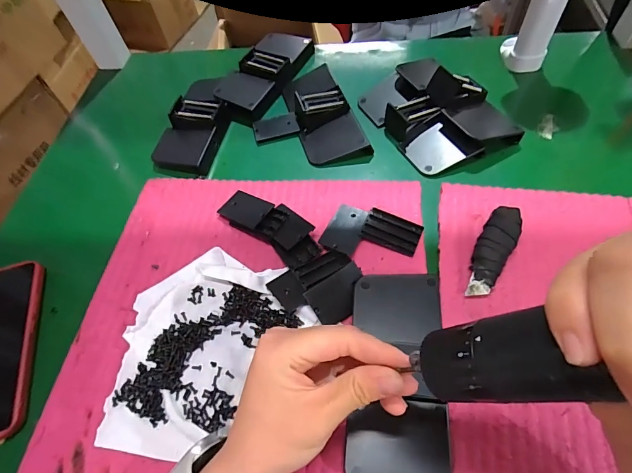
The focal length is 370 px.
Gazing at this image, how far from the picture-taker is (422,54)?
0.525m

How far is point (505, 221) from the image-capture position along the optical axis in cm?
33.6

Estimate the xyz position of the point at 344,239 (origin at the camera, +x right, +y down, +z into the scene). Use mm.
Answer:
(28, 3, 360)

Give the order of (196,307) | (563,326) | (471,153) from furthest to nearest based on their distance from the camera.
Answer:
(471,153)
(196,307)
(563,326)

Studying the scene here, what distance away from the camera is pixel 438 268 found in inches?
13.47

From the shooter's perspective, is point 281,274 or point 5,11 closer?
point 281,274

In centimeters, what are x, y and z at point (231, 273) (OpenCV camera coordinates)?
(-7.8, 3.4, 34.4)

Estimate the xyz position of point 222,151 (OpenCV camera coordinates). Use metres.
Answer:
(-0.116, -0.105, 0.461)

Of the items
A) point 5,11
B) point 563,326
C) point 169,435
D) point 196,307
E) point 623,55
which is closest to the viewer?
point 563,326

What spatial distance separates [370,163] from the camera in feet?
1.398

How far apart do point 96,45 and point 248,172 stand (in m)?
0.327

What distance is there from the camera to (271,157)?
1.467 feet

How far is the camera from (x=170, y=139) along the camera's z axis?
0.464 metres

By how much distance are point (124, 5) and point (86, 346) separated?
1869 mm

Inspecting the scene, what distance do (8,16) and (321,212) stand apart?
50.27 inches

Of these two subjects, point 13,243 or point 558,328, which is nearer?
point 558,328

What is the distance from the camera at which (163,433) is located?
11.27 inches

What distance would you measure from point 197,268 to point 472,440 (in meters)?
0.269

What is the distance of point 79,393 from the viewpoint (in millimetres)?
311

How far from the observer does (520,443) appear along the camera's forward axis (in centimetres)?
26.4

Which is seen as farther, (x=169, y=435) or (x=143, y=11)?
(x=143, y=11)

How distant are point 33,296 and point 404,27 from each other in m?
0.842

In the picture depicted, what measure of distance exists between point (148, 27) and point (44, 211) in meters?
1.671
